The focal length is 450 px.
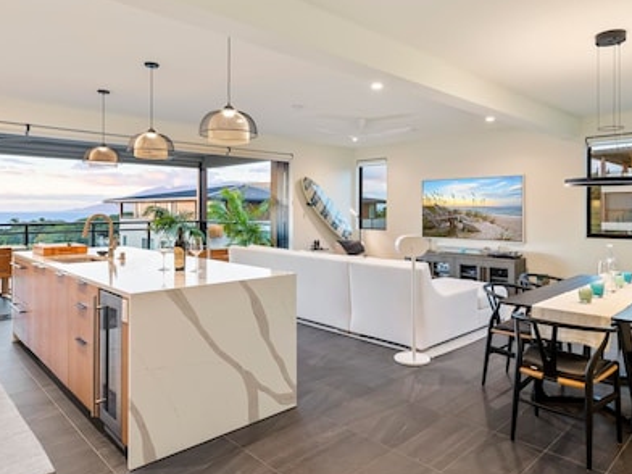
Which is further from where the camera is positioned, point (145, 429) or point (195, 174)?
point (195, 174)

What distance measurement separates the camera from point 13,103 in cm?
548

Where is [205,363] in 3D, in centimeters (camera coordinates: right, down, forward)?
(-65, 75, 273)

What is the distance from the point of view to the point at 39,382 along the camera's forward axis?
3.62m

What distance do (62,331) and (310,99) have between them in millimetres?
3656

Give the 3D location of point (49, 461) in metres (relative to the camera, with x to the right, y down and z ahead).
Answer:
(-1.44, 1.21, 2.53)

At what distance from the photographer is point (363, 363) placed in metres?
4.01

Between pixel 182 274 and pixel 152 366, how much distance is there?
2.54 feet

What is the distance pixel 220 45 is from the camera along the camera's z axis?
12.1 feet

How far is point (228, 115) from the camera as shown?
3.29 metres

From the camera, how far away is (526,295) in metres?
3.29

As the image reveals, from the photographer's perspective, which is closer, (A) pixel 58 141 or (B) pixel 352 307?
(B) pixel 352 307

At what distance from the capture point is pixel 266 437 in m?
2.80

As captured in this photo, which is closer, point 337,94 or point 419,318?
point 419,318

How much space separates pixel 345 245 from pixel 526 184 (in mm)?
2992

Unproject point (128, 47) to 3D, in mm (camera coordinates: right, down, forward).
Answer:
(-1567, -1591, 3755)

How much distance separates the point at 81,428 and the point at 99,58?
303 centimetres

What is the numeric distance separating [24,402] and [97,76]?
9.99 feet

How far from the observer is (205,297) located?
2.71 metres

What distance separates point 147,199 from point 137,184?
3.71 feet

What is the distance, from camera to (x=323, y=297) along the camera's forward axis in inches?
199

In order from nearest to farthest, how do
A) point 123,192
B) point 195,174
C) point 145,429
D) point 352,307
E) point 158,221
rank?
point 145,429
point 158,221
point 352,307
point 195,174
point 123,192

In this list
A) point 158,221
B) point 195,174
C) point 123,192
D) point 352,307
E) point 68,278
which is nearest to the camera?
point 68,278
